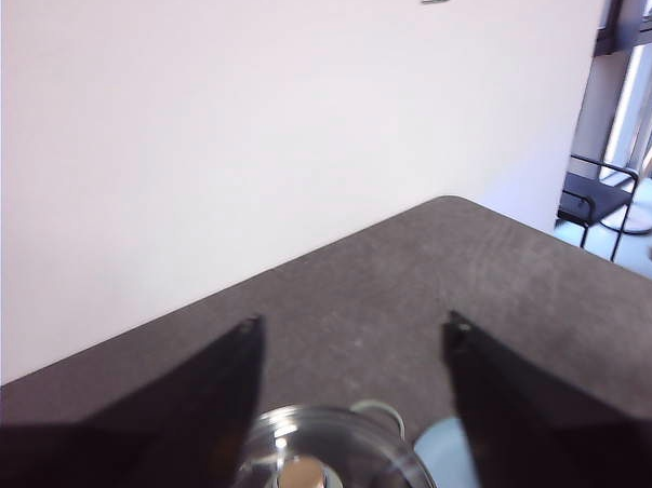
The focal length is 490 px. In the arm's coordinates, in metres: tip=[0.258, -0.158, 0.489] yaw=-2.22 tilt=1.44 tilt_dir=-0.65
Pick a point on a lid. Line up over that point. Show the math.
Lid: pixel (298, 447)
Going straight down, the gripper lands: below the picture
Gap right in the picture ~ -0.060 m
Gap up in the picture ~ 0.239 m
Picture right, in the arm's axes = (cos(yaw), sin(yaw)) = (cos(-2.22), sin(-2.22)) = (-0.605, -0.797)
Picture up, in the arm's axes = (-sin(yaw), cos(yaw)) = (0.797, -0.605)
Move = gap right * picture right + gap up * picture up = -0.060 * (-0.605, -0.797) + 0.239 * (0.797, -0.605) = (0.227, -0.097) m
Goal = tip + move = (0.258, -0.158) + (0.227, -0.097) = (0.485, -0.255) m
Length of the move = sqrt(0.227**2 + (-0.097)**2) = 0.247 m
Already lined up (within 0.02 m)? 0.247 >= 0.02, so no
